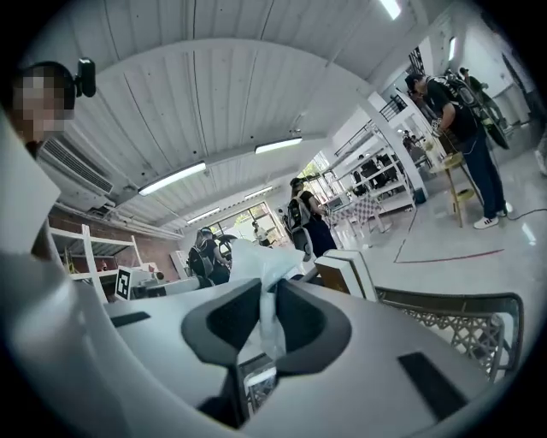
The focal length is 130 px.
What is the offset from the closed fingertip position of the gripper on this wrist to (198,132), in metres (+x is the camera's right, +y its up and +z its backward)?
(-1.144, 1.354, -1.526)

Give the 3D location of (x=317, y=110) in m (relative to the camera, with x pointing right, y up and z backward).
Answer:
(0.971, 2.299, -2.277)

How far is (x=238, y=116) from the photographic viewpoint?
174.0 centimetres

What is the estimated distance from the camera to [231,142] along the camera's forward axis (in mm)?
2223

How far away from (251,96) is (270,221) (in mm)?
3833

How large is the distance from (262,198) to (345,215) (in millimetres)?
3410

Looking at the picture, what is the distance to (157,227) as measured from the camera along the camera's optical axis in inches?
127.49

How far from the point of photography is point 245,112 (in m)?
1.722

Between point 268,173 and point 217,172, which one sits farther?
point 268,173

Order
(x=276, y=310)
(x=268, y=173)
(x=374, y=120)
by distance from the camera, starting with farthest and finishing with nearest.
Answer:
(x=268, y=173) > (x=374, y=120) > (x=276, y=310)

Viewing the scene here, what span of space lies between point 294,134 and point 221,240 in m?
3.072

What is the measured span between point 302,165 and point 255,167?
218.6 centimetres

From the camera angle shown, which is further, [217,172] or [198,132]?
[217,172]

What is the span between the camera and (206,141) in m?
1.892

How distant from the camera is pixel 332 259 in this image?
1.273 feet

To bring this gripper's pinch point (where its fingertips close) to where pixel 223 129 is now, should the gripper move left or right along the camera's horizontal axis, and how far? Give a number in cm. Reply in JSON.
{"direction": "left", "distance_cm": 82.0}

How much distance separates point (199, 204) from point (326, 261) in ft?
13.809

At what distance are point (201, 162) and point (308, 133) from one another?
2.736 meters

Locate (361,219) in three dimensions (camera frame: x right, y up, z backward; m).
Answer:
(1.417, -0.053, -1.822)

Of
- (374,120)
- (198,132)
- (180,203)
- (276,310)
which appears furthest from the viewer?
(180,203)

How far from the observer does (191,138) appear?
165.4 cm

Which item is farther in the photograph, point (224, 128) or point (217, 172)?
point (217, 172)

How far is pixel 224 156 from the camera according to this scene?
231.4 cm

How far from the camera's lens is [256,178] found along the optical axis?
13.950 ft

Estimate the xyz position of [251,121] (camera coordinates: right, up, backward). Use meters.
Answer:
(-0.374, 1.669, -1.955)

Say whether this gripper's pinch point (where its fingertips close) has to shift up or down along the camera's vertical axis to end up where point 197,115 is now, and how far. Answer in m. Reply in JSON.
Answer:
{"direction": "up", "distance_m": 1.447}

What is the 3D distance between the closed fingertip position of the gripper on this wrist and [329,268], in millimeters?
331
